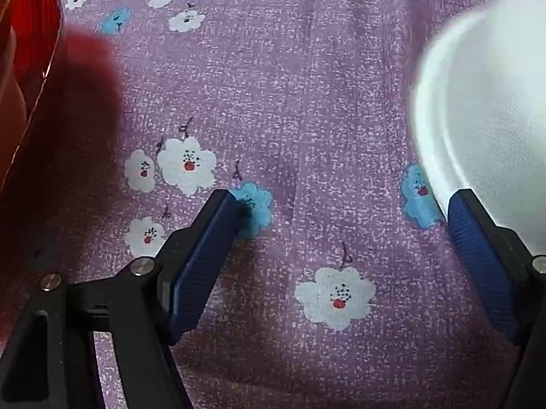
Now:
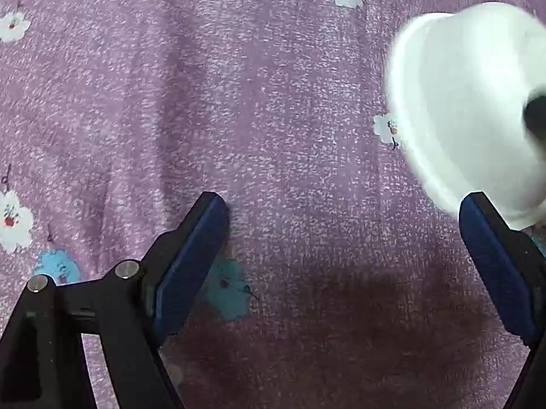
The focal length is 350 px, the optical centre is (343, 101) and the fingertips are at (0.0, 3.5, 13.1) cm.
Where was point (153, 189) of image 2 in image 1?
[354, 124]
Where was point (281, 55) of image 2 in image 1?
[437, 14]
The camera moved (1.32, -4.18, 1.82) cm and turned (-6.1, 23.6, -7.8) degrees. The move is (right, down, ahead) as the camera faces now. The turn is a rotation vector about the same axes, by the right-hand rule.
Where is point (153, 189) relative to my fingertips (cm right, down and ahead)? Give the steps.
Match in image 1: (354, 124)
Lens distortion: too large to triangulate
Depth ≈ 11.1 cm
Right of the camera ≈ -6.9 cm
Down from the camera ≈ 3.2 cm
From the fingertips = (right, down, depth) - fingertips = (-6.9, 3.2, 11.1) - (0.0, 3.5, 13.1) = (-6.9, -0.3, -2.0) cm
Would the fingertips close on that exact spot? no
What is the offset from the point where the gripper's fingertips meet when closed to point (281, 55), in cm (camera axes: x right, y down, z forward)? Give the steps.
Match in image 1: (437, 14)
Lens distortion: small
Corrected for the turn = (437, 14) rotated by (6.1, -23.6, 7.8) degrees = (305, -20)
Disparity in y = -20 - 55 = -75 px
Pixels from centre = -20 - 101 = -121 px
Depth = (focal length · move down - pixels from centre · move ahead) / disparity = (350 · (-4.18) - (-121) · 1.82) / (-75) = (-1463 - (-220.22)) / (-75) = -1242.78 / (-75) = 16.6 cm
Right of the camera = (x - centre x) · depth / focal length = (281 - 343) · 16.6 / 350 = -2.9 cm
Down from the camera = (y - centre y) · depth / focal length = (55 - 101) · 16.6 / 350 = -2.2 cm
From the fingertips = (right, down, depth) - fingertips = (-2.9, -2.2, 16.6) - (0.0, 3.5, 13.1) = (-2.9, -5.7, 3.5) cm
Would the fingertips close on that exact spot? no
